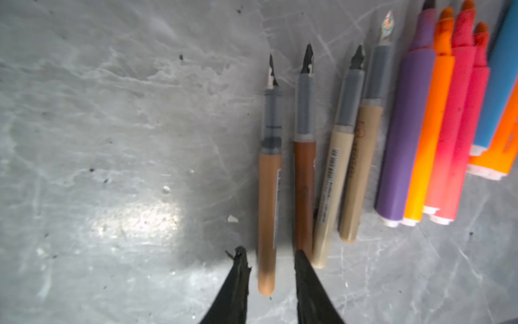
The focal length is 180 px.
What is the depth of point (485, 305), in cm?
19.1
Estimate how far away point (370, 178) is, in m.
0.121
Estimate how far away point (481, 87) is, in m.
0.110
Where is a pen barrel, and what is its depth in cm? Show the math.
Pixel: (270, 162)
Edges: (265, 295), (270, 155)
Apparent size = sqrt((270 - 265)**2 + (295 - 155)**2) = 140 px
True size ~ 7.5 cm
Depth = focal length * true size / apparent size = 180 * 7.5 / 140 = 9.6 cm
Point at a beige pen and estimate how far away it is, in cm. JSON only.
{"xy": [378, 73], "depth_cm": 9.9}
